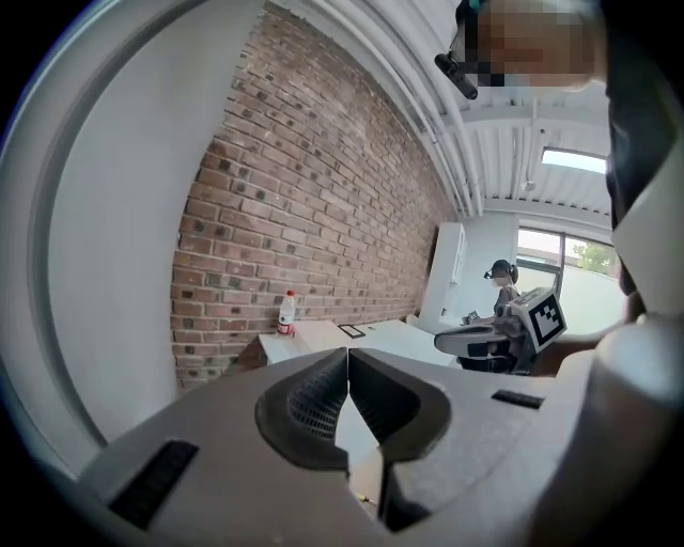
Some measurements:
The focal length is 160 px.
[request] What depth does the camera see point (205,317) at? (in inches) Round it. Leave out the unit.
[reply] 19
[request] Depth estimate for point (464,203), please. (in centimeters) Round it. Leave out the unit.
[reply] 215
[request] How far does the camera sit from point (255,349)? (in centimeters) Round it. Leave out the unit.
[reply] 65
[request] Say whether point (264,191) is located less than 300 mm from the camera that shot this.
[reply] No.
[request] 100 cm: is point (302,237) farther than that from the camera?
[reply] No.
